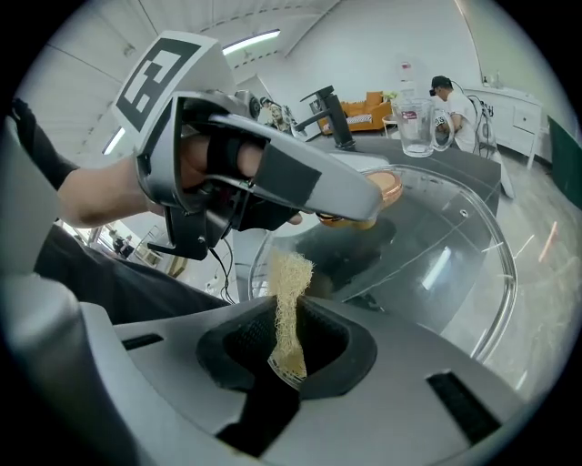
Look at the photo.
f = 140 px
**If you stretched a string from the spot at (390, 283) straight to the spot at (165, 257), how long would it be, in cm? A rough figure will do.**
~457 cm.

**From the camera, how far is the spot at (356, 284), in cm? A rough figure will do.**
~12 cm.

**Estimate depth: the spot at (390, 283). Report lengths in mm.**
~102 mm.

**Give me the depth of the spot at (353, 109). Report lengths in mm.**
~2244 mm.

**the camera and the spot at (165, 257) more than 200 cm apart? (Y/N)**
Y.

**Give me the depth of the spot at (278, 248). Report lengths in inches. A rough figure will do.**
~8 in.

